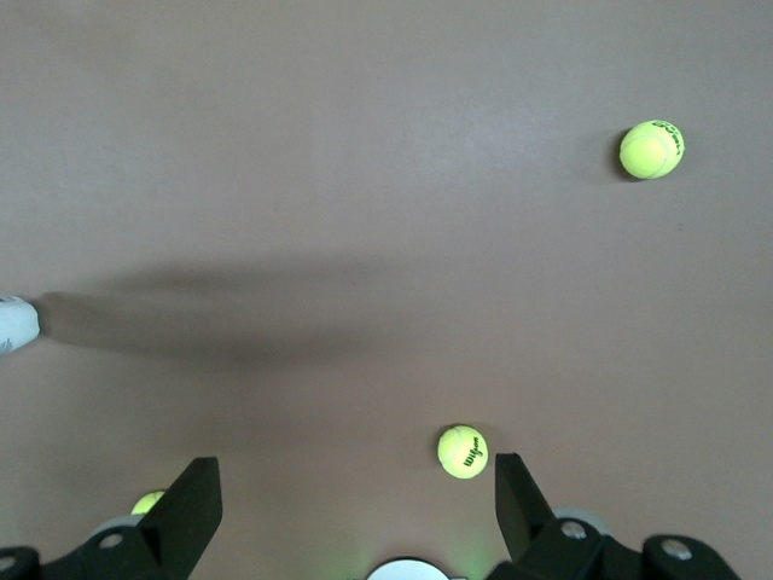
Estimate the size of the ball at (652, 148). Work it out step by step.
Physical span ≈ 6.6 cm
Edge pixels: (652, 120), (652, 178)
Span in the image = 178 - 120 = 58 px
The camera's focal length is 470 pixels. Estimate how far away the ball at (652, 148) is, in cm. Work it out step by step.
Distance from the camera = focal length · physical span / span in the image = 470 · 6.6 / 58 = 53.5 cm
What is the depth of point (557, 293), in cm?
62.3
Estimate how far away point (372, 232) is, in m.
0.615
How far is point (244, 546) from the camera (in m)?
0.728
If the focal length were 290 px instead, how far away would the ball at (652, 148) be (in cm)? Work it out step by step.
Distance from the camera = focal length · physical span / span in the image = 290 · 6.6 / 58 = 33.0 cm
